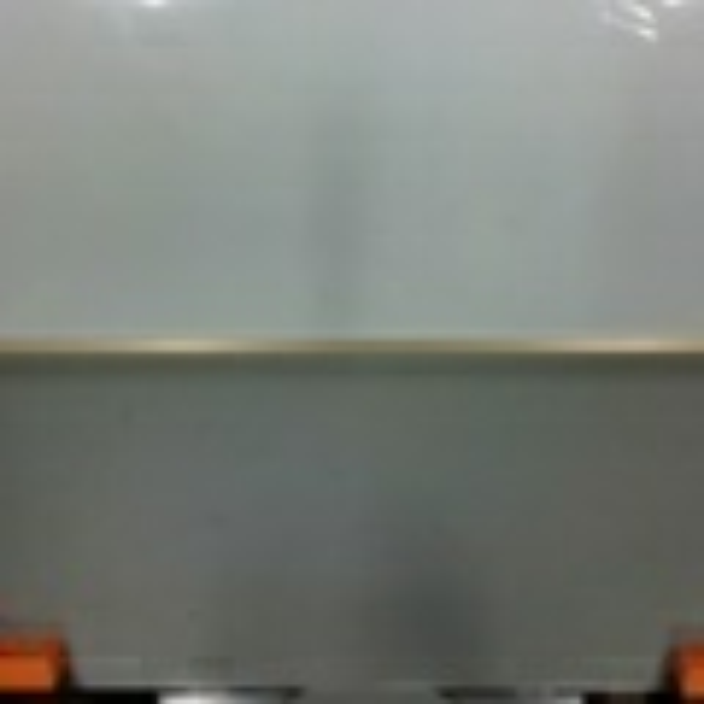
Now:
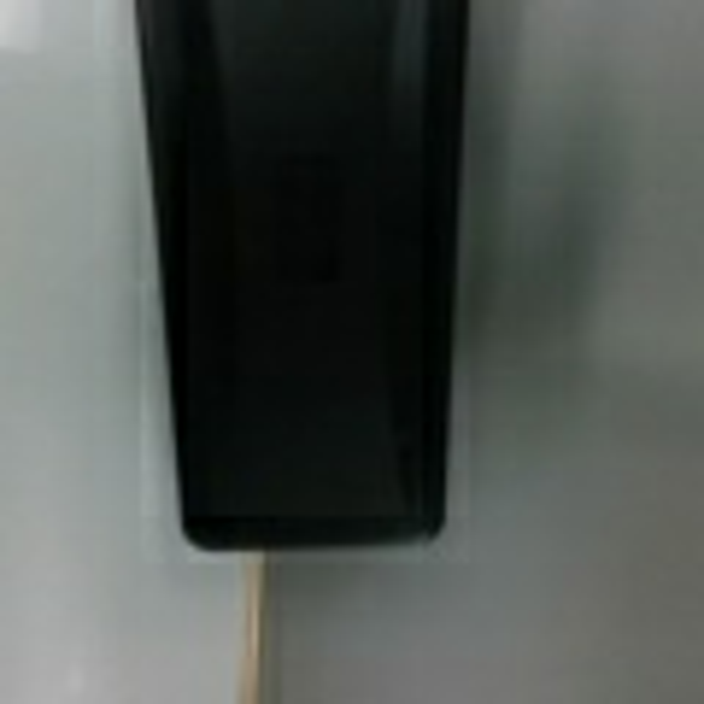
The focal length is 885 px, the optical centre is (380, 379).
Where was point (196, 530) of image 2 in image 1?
out of view
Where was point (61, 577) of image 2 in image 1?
out of view
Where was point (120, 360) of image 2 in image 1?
out of view
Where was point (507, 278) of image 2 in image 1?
out of view
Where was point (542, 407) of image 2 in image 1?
out of view
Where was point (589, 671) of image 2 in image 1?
out of view
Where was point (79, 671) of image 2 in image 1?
out of view
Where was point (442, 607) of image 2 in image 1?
out of view
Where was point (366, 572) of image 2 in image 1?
out of view
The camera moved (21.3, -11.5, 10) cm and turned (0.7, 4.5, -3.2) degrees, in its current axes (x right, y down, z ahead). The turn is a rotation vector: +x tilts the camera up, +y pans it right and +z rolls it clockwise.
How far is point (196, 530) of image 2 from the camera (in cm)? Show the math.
Match in image 1: out of view, so can't triangulate
Depth ~ 16.0 cm
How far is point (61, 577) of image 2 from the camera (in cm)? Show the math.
Match in image 1: out of view, so can't triangulate
Depth ~ 20.4 cm
